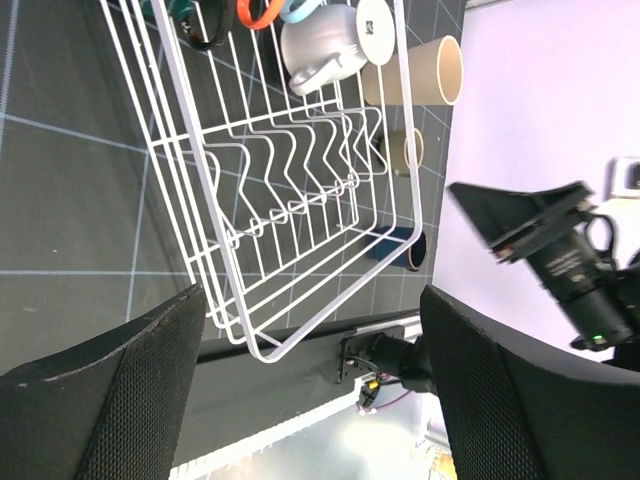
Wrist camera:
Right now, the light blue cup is fourteen inches from the gripper tips.
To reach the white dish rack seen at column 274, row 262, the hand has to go left.
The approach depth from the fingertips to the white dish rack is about eight inches.
